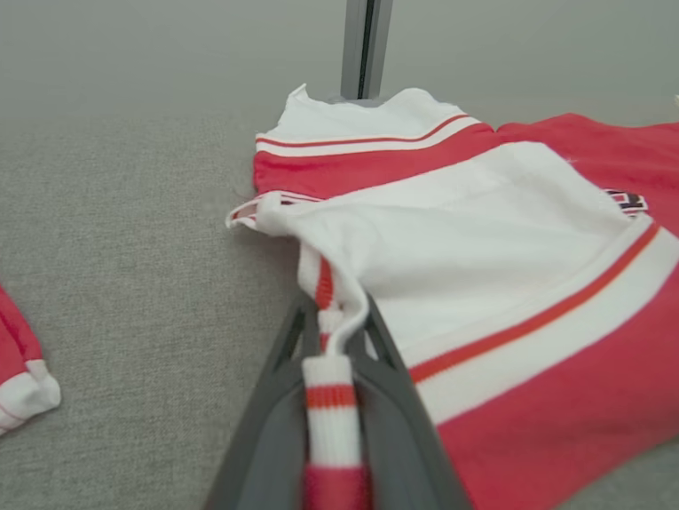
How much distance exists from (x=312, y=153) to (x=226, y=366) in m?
0.15

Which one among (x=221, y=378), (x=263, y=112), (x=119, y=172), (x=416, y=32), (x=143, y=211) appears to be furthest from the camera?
(x=416, y=32)

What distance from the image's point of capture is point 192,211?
0.738 ft

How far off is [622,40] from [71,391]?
0.91m

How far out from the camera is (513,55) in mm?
708

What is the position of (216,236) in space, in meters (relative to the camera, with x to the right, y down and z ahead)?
(-0.059, -0.009, 0.210)

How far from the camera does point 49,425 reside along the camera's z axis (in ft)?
0.45

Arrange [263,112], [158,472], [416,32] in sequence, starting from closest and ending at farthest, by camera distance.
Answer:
[158,472] < [263,112] < [416,32]

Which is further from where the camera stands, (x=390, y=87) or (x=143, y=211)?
(x=390, y=87)

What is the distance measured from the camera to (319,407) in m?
0.07

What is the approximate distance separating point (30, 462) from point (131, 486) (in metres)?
0.03

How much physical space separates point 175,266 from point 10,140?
19.5 cm

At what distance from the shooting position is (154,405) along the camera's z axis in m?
0.14

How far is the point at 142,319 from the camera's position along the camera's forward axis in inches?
6.71

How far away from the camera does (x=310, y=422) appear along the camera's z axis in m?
0.07

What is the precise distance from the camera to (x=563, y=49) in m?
0.72

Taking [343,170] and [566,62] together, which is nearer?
[343,170]

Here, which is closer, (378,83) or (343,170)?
(343,170)

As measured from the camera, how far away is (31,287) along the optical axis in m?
0.18

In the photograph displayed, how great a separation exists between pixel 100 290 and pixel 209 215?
0.06 meters

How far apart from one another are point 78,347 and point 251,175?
131 mm

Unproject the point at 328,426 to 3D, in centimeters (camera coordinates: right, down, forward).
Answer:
(-0.2, 2.8, 7.0)

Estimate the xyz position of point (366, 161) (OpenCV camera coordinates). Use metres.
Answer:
(0.016, -0.056, 0.263)
